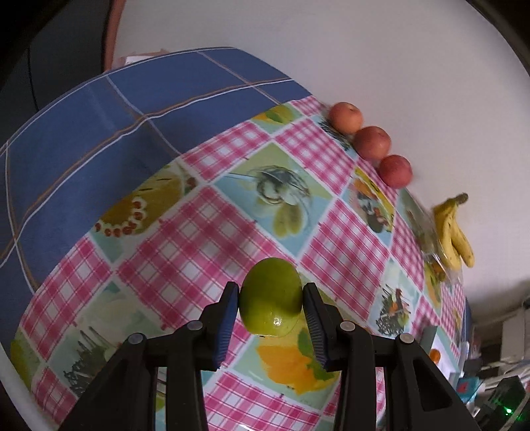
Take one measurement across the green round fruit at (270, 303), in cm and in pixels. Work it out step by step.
Physical size ≈ 4.5 cm
Edge pixels: (270, 257), (270, 336)
Apparent size = 336 - 257 = 79 px
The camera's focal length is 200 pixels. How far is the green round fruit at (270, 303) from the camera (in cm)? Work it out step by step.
Depth = focal length · physical size / apparent size = 200 · 4.5 / 79 = 11.4 cm
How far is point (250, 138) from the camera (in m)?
0.244
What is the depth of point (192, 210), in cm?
17.7
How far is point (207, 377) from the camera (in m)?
0.129
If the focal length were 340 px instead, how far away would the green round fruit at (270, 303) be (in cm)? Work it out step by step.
Depth = focal length · physical size / apparent size = 340 · 4.5 / 79 = 19.4 cm
